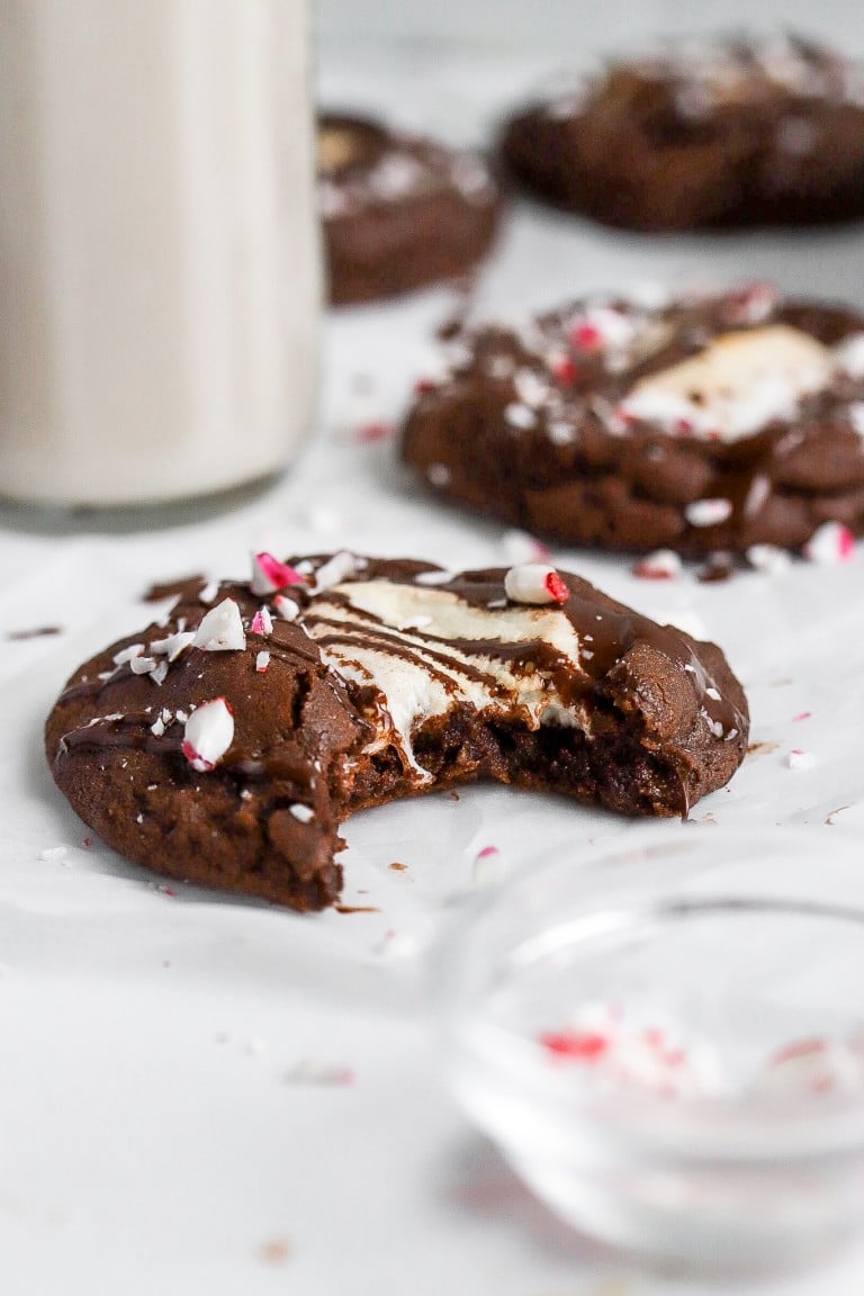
how far away is the chocolate cookie at column 377, row 714 from the camera in this shot
Roughly is fine. 289mm.
Let me know the depth of the blurred cookie in background at column 399, row 209. Roughly is fine. 442mm.
Straight-line distance, the chocolate cookie at column 377, row 714 to the blurred cookie in background at column 399, row 209? Roughly is fine. 175mm.
